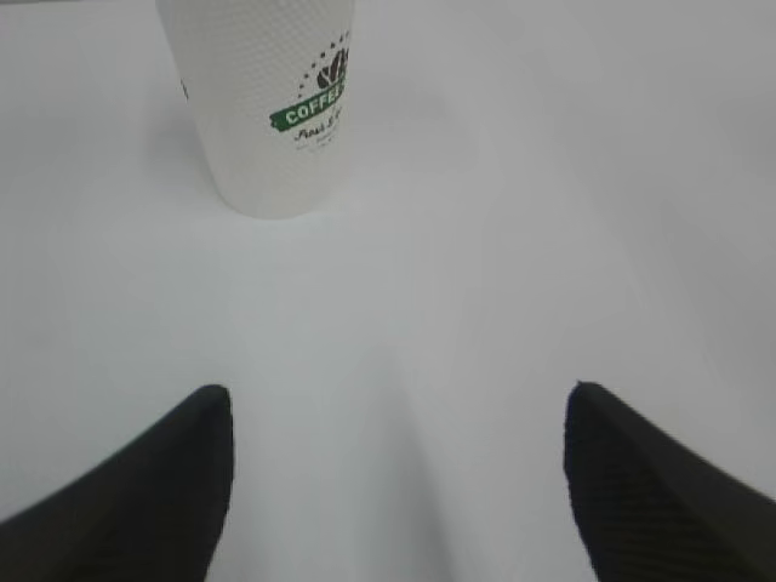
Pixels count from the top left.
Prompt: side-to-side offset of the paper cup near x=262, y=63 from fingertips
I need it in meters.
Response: For the fingers to line up with the paper cup near x=262, y=63, the hand should shift 0.048 meters to the left.

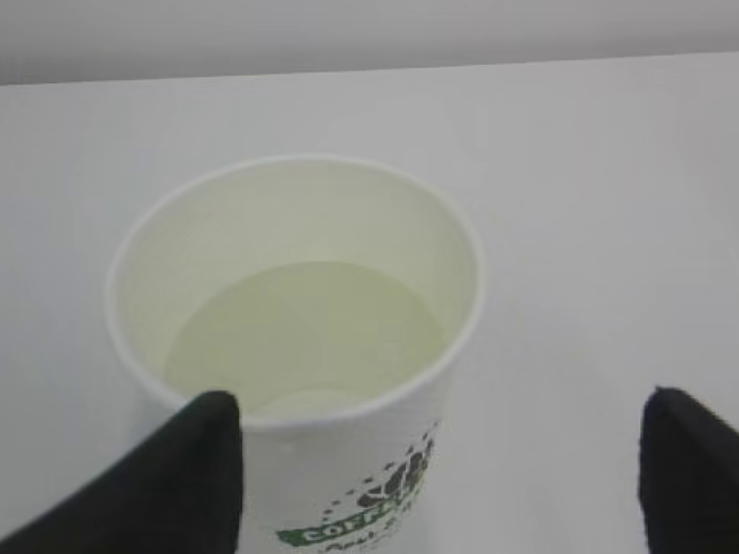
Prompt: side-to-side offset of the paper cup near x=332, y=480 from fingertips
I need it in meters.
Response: For the fingers to line up with the paper cup near x=332, y=480, the hand should shift 0.023 meters to the left.

